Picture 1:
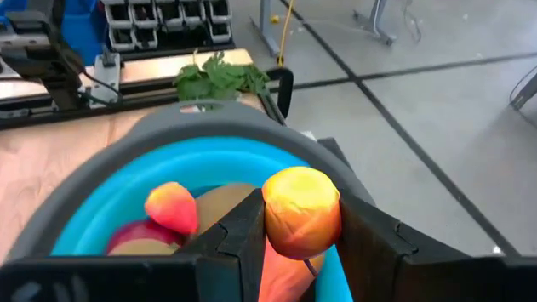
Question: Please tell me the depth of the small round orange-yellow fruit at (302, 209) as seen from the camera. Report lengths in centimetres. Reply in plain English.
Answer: Measured from the camera, the small round orange-yellow fruit at (302, 209) is 9 cm away.

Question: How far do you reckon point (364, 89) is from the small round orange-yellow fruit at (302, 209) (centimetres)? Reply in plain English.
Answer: The real-world distance between point (364, 89) and the small round orange-yellow fruit at (302, 209) is approximately 225 cm.

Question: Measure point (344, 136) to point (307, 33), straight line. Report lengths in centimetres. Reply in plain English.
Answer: The segment joining point (344, 136) and point (307, 33) has a length of 145 cm.

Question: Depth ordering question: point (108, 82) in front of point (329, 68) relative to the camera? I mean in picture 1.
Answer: yes

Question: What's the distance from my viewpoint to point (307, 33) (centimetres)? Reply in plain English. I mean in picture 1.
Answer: The camera sees point (307, 33) at a depth of 275 cm.

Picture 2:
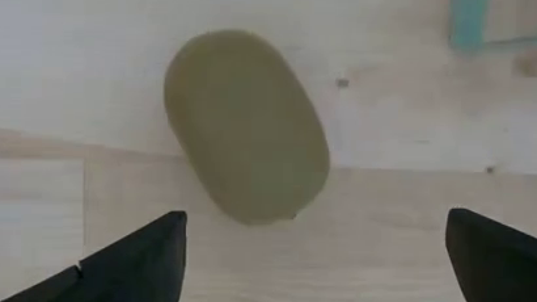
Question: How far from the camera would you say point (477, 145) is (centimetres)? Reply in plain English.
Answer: Point (477, 145) appears at a camera distance of 20 cm.

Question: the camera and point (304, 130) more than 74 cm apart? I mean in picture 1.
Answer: yes

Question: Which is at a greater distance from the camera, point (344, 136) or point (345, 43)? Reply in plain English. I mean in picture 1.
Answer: Of the two, point (344, 136) and point (345, 43), the farther is point (345, 43).

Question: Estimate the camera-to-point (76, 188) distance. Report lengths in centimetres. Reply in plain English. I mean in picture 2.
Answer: In camera coordinates, point (76, 188) has a depth of 18 cm.

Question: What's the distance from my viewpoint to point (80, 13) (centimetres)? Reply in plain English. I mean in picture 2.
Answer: Point (80, 13) lies at roughly 17 cm from the camera.

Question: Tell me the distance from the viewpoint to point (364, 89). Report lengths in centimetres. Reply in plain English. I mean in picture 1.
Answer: The camera sees point (364, 89) at a depth of 215 cm.

